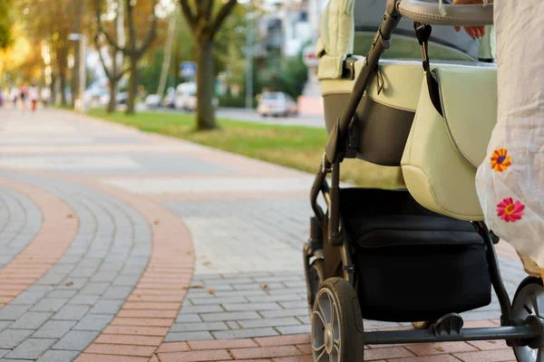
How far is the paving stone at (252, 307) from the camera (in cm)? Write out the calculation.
Edge pixels: (224, 307), (279, 305)
Real span ≈ 31.5 cm
Apparent span = √((279 − 224)² + (307 − 305)²) = 55 px
Focal length ≈ 850 px
Distance from the camera = focal length × real span ÷ apparent span = 850 × 31.5 ÷ 55 = 486.8 cm
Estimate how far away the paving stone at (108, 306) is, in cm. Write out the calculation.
Edge pixels: (90, 310), (123, 301)
Real span ≈ 18.9 cm
Apparent span = √((123 − 90)² + (310 − 301)²) = 34 px
Distance from the camera = focal length × real span ÷ apparent span = 850 × 18.9 ÷ 34 = 472.5 cm
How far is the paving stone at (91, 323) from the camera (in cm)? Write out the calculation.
Edge pixels: (74, 327), (112, 316)
Real span ≈ 20.9 cm
Apparent span = √((112 − 74)² + (327 − 316)²) = 40 px
Distance from the camera = focal length × real span ÷ apparent span = 850 × 20.9 ÷ 40 = 444.1 cm
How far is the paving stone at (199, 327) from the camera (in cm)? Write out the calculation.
Edge pixels: (171, 328), (226, 326)
Real span ≈ 28.5 cm
Apparent span = √((226 − 171)² + (328 − 326)²) = 55 px
Distance from the camera = focal length × real span ÷ apparent span = 850 × 28.5 ÷ 55 = 440.5 cm
